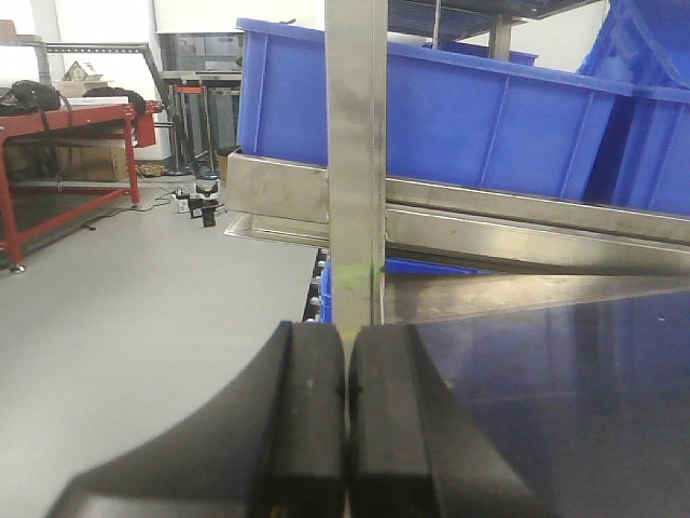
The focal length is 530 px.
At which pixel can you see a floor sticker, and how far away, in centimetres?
I don't see any floor sticker in this image.
